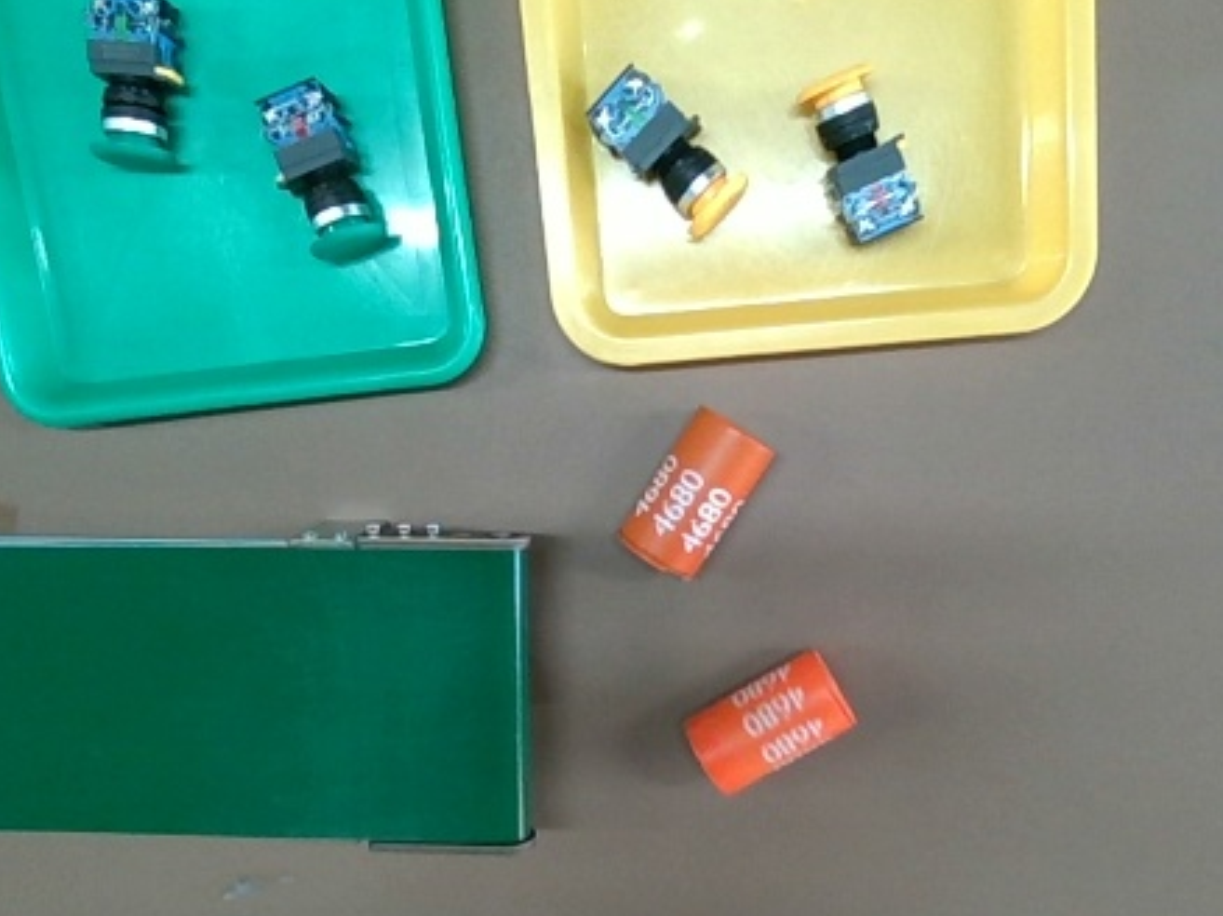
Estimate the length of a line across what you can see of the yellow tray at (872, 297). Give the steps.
Actual span: about 26.7 cm
Opposite edges: (534, 129), (1095, 129)
Span in the image = 1095 - 534 = 561 px
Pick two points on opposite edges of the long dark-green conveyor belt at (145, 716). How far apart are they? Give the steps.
Actual span: about 15.0 cm
Opposite edges: (145, 540), (145, 833)
Span in the image = 833 - 540 = 293 px
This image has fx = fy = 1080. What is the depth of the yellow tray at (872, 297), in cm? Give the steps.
Depth = focal length * actual span / span in the image = 1080 * 26.7 / 561 = 51.4 cm
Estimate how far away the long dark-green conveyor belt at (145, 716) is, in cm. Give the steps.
Depth = focal length * actual span / span in the image = 1080 * 15.0 / 293 = 55.3 cm
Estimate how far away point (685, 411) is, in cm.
56.1
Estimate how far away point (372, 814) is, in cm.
53.7
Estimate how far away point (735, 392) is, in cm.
55.8
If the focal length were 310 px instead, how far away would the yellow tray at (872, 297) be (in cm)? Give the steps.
Depth = focal length * actual span / span in the image = 310 * 26.7 / 561 = 14.8 cm
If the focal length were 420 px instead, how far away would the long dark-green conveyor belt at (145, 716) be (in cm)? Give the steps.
Depth = focal length * actual span / span in the image = 420 * 15.0 / 293 = 21.5 cm
